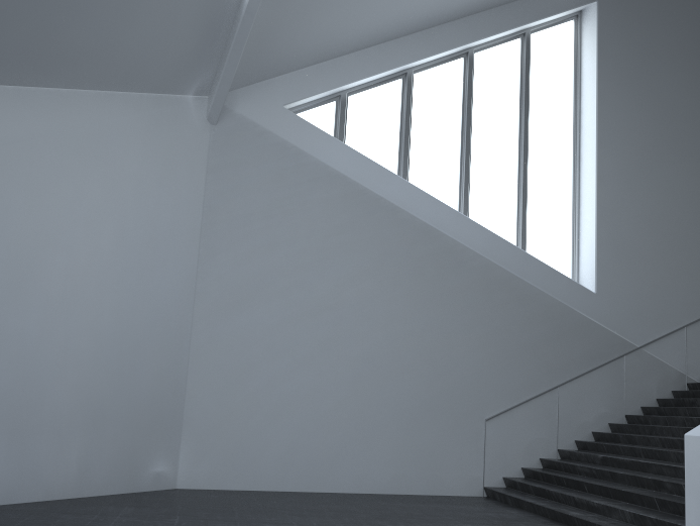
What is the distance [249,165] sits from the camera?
14238mm

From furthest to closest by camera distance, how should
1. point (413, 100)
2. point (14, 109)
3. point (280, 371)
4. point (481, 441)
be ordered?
point (413, 100) > point (481, 441) > point (280, 371) > point (14, 109)

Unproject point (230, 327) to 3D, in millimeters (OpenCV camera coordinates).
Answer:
(-1841, 991, 13787)

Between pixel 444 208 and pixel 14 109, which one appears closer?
pixel 14 109

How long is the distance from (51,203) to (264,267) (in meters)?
4.13

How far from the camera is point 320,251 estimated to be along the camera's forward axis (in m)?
14.6

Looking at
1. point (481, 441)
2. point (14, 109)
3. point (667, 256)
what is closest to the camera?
point (14, 109)

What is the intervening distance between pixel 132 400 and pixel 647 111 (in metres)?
11.6

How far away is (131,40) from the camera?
37.5 ft

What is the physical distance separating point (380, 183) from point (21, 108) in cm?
649

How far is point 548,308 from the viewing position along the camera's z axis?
641 inches

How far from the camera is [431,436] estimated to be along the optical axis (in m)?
15.0

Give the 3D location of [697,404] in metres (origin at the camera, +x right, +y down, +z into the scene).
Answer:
(6.01, 2.44, 15.67)

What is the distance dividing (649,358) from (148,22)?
1117 centimetres

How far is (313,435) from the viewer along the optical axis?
1413cm

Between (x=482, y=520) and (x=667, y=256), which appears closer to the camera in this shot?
(x=482, y=520)

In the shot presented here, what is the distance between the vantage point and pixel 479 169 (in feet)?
55.1

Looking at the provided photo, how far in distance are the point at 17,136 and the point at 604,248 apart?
11045 mm

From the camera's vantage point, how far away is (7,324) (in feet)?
33.2

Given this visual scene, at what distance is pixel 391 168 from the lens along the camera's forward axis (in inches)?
631

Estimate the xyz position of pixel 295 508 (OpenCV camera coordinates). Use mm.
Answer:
(-710, 3155, 11645)

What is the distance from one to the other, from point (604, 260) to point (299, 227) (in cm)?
619

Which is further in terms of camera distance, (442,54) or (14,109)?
(442,54)
